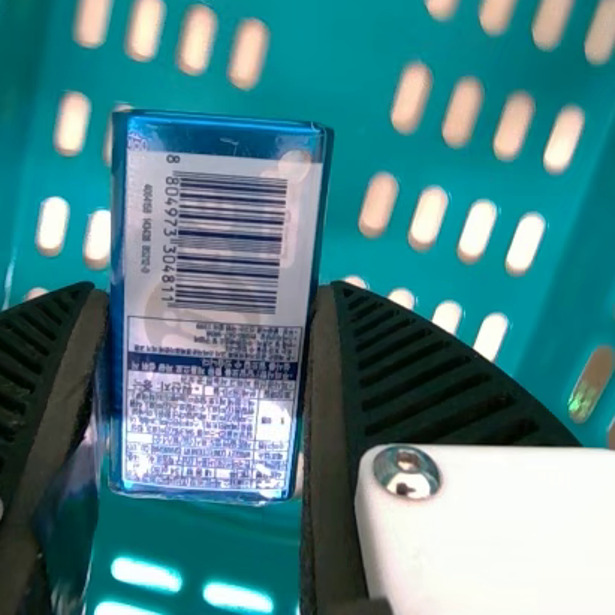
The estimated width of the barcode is 21mm.
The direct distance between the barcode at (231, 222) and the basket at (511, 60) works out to 130mm.
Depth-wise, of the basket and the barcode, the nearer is the barcode.
